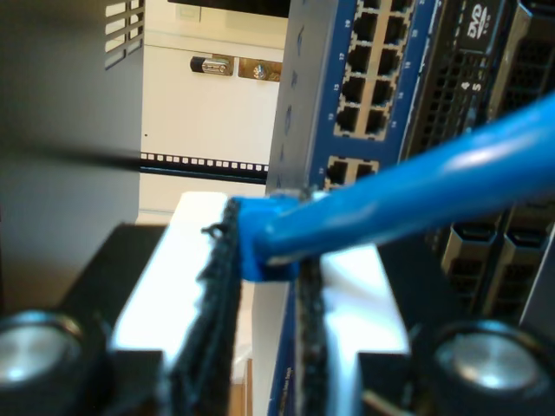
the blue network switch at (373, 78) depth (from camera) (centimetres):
26.5
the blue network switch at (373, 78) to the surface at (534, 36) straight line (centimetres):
7.5
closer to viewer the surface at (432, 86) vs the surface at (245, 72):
surface at (432, 86)
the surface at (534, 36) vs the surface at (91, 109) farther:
surface at (91, 109)
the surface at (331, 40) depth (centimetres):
25.7
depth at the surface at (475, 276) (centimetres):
29.8
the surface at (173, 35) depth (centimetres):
344.4
